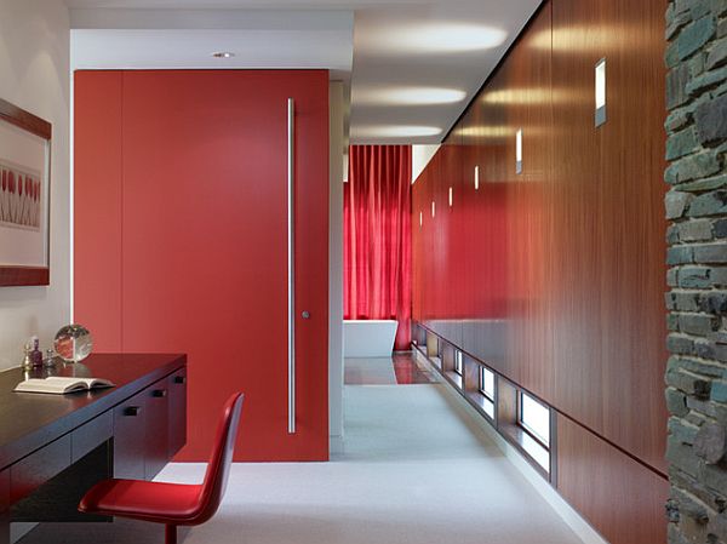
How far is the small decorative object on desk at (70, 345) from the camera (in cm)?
359.6
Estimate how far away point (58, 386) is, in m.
2.797
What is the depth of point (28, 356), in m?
3.371
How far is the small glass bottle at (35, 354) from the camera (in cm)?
340.2
